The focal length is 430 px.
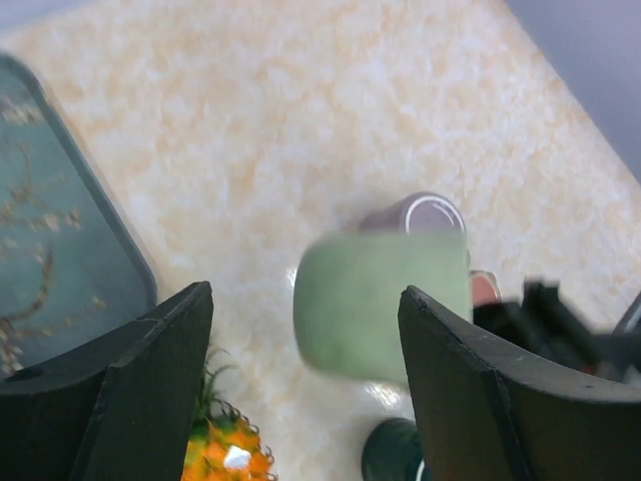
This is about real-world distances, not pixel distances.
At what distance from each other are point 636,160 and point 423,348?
806 millimetres

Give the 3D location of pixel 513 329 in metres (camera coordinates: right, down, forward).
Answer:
(0.100, 0.046, 0.228)

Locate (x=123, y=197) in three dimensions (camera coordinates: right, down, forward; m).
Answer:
(-0.195, -0.042, 0.419)

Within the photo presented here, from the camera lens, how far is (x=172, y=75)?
466 mm

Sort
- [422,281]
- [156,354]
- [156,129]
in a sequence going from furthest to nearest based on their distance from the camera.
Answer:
[156,129] > [422,281] > [156,354]

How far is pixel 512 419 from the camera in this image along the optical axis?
0.07m

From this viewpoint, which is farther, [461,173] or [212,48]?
[461,173]

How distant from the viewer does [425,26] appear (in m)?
0.62

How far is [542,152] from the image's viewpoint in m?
0.65

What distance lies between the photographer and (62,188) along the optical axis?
39.5 centimetres

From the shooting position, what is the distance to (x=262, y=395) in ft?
1.39

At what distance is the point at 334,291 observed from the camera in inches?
8.86

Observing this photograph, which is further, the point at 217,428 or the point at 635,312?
the point at 635,312

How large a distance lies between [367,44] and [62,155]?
0.40m

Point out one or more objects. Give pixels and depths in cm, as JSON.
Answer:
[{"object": "purple mug", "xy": [416, 212], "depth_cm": 43.5}]

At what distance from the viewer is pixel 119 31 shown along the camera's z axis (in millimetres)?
457

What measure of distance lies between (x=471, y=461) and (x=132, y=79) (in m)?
0.48

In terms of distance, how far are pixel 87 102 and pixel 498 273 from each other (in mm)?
517
